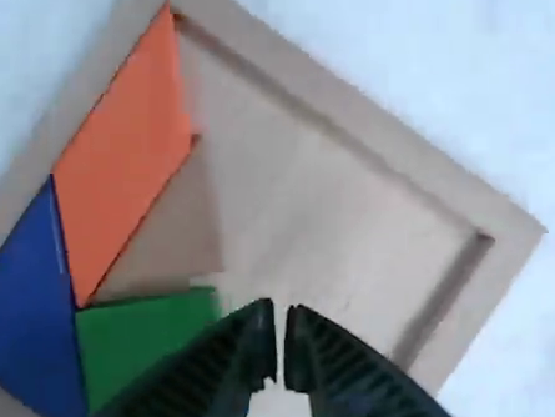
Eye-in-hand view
Q1. Tell me the distance from the viewpoint to the point at x=156, y=396.
a: 10 centimetres
b: 6 centimetres
c: 4 centimetres
A1. a

Q2. Estimate depth: the square wooden tray at x=352, y=98.
a: 9 centimetres
b: 15 centimetres
c: 5 centimetres
A2. b

Q3. How far off is the point at x=377, y=225 from whoever took this picture?
a: 22 centimetres
b: 10 centimetres
c: 15 centimetres
d: 33 centimetres
A3. c

Q4. Camera-to-dark blue triangle at x=16, y=310 range?
a: 21 centimetres
b: 15 centimetres
A4. b

Q5. Depth estimate for the point at x=217, y=6, please.
a: 15 centimetres
b: 30 centimetres
A5. a

